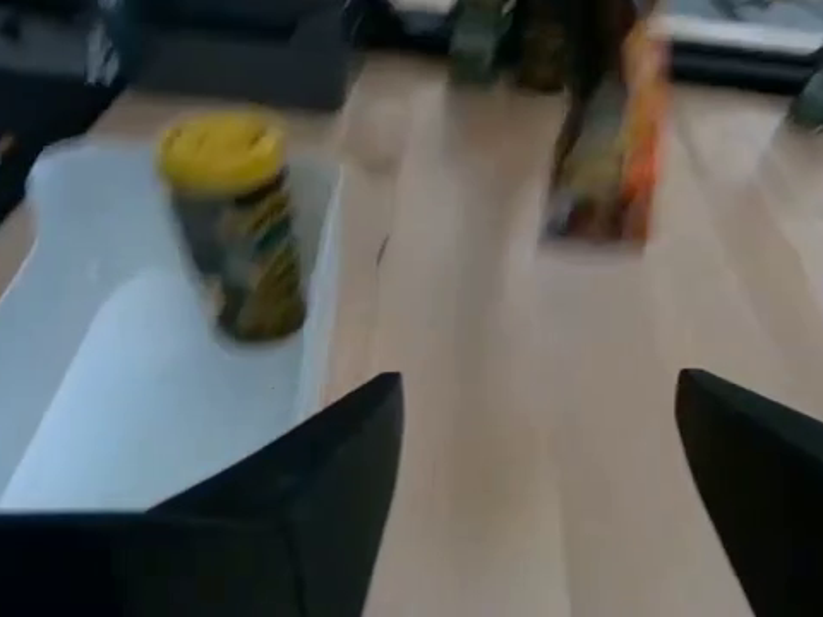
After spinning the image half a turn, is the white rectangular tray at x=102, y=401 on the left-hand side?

no

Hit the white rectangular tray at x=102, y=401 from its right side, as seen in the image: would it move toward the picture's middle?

no

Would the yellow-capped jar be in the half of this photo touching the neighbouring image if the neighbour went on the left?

yes

